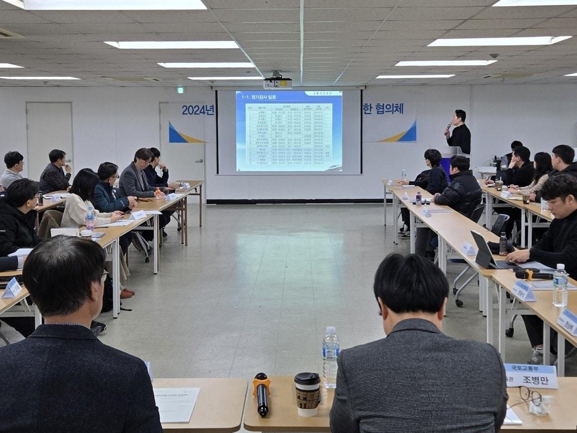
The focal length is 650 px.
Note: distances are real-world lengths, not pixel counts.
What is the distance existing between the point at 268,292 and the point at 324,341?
410 cm

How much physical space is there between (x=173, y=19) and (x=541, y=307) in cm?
381

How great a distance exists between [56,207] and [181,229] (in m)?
2.20

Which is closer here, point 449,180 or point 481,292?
point 481,292

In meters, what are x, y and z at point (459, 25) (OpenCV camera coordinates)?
(1.58, -1.77, 6.01)

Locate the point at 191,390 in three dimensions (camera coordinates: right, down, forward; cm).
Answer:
(-37, 67, 250)

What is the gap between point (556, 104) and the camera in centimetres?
1440

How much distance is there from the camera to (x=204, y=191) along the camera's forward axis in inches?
579

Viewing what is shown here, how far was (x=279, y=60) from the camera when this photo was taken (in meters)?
8.73

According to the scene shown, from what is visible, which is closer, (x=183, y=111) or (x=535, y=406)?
(x=535, y=406)

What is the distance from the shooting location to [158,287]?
7083 mm

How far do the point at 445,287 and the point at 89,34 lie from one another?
559 cm

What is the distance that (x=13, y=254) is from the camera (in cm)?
469

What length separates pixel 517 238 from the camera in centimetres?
963

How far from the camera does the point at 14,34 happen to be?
6.49 m

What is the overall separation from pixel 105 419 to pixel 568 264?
3525mm

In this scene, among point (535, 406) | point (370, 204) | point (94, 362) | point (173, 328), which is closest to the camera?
point (94, 362)

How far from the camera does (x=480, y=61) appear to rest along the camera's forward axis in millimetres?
9453

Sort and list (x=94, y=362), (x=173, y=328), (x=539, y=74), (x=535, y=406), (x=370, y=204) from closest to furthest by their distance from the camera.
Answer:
(x=94, y=362) → (x=535, y=406) → (x=173, y=328) → (x=539, y=74) → (x=370, y=204)

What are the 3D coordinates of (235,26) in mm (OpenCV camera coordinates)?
(-485, -1723, 5923)

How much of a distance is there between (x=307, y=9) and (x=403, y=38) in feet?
6.82

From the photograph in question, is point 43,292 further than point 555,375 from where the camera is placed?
No

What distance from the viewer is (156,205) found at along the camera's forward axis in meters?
8.20
